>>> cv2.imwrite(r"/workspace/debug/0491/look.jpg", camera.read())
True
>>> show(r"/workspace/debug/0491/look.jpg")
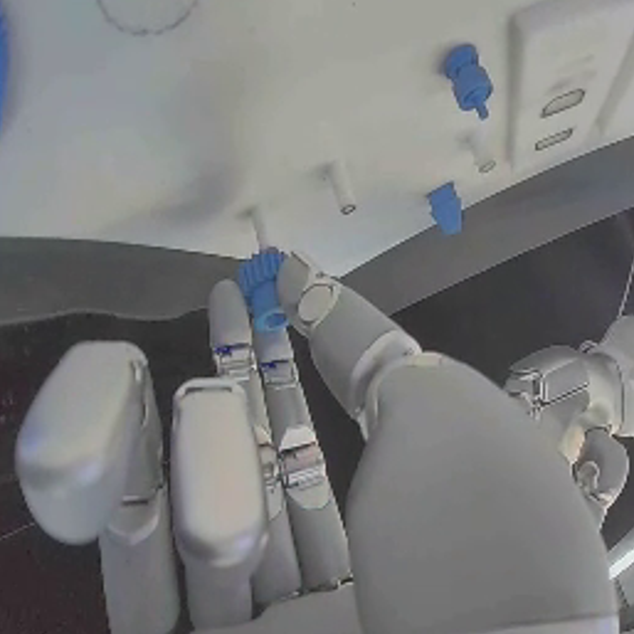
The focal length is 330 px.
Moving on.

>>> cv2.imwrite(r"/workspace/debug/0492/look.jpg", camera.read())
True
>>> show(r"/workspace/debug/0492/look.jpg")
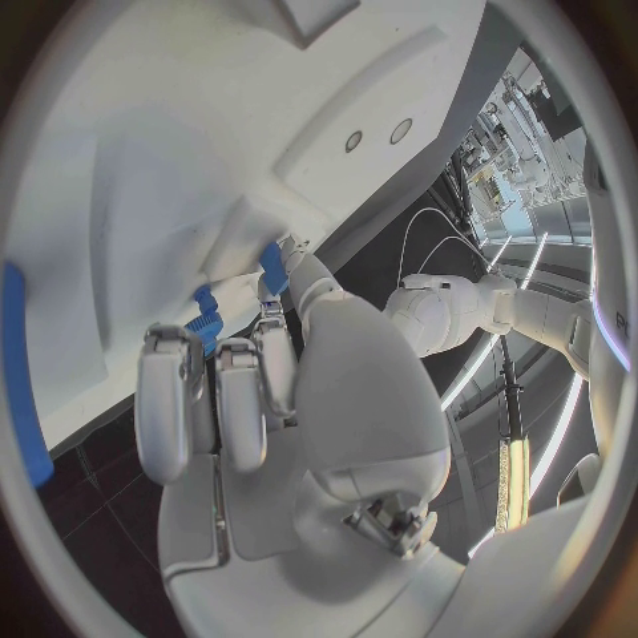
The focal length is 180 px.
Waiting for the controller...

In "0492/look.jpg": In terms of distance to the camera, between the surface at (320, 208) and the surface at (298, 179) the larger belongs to the surface at (320, 208).
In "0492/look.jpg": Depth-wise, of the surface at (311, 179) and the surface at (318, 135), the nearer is the surface at (318, 135).
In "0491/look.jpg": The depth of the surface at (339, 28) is 8.6 cm.
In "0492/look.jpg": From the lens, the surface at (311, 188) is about 10.5 cm away.
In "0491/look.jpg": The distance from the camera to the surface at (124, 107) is 8.2 cm.
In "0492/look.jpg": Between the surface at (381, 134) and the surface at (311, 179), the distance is 5.7 cm.
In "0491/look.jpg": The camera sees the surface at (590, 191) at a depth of 29.6 cm.
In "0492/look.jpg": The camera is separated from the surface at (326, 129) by 6.8 cm.
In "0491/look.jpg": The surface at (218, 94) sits 9.4 cm from the camera.
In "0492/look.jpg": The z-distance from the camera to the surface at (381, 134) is 9.3 cm.
